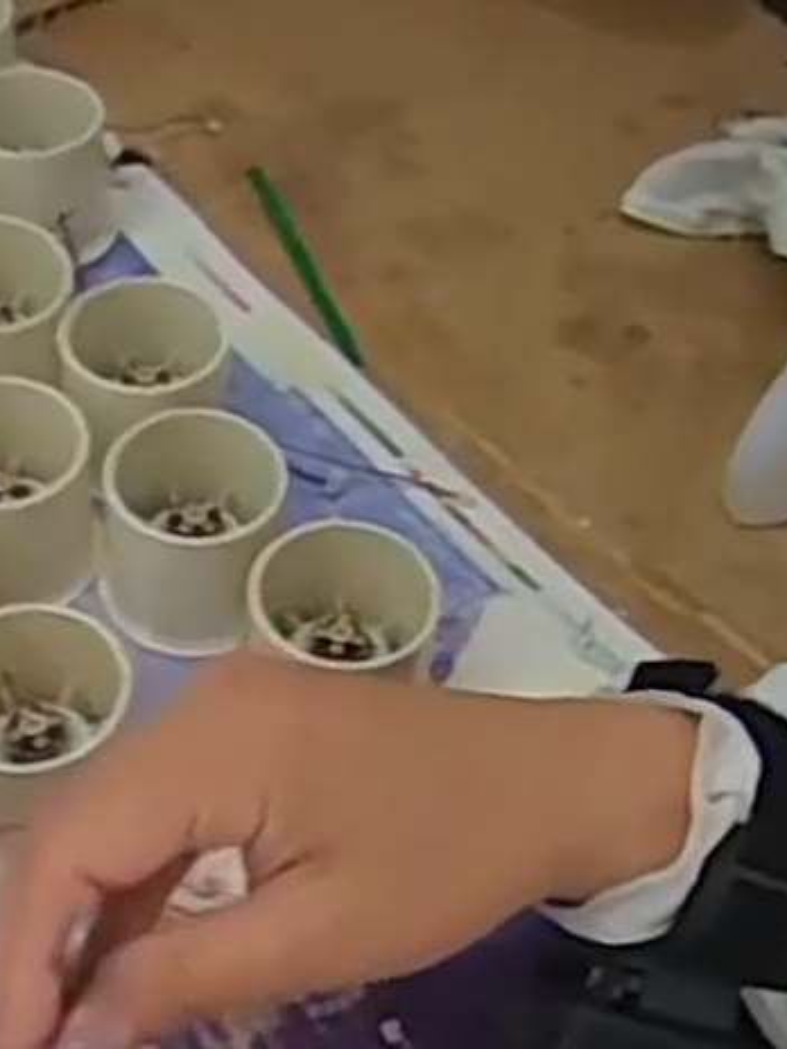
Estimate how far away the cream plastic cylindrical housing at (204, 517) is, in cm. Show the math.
Edges: (193, 408), (193, 657)
True size: about 7.3 cm
Size in pixels = 657 - 408 = 249 px
Focal length: about 1700 px
Depth = focal length * true size / size in pixels = 1700 * 7.3 / 249 = 49.8 cm
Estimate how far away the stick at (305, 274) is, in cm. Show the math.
Edges: (251, 167), (359, 367)
True size: about 8.2 cm
Size in pixels = sqrt((359 - 251)^2 + (367 - 167)^2) = 227 px
Depth = focal length * true size / size in pixels = 1700 * 8.2 / 227 = 61.4 cm
